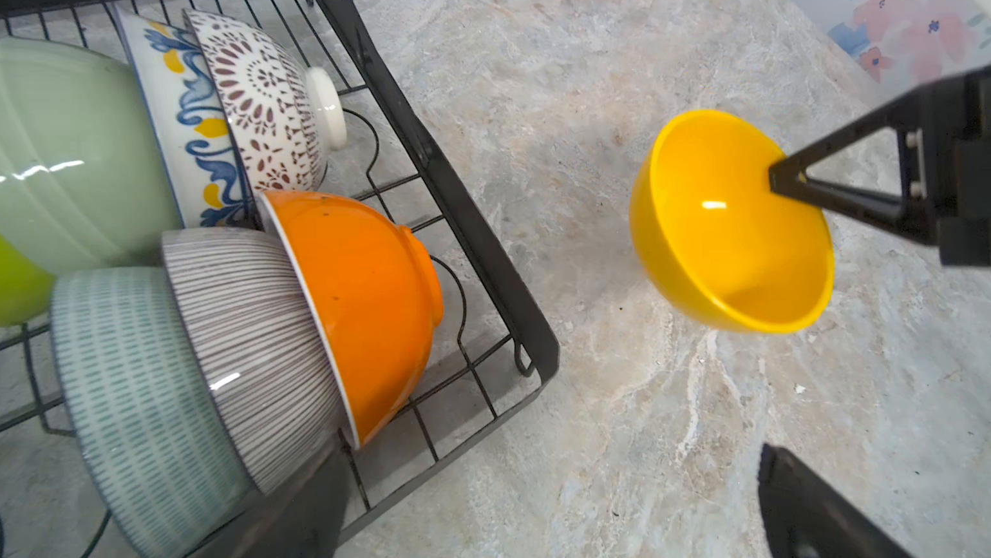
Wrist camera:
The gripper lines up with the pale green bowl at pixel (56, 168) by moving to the left.
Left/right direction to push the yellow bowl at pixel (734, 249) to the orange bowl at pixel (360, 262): left.
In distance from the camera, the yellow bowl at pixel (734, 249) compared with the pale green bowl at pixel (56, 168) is farther.
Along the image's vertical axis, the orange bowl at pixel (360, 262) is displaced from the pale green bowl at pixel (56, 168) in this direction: down.
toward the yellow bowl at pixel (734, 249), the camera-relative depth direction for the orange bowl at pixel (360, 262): farther
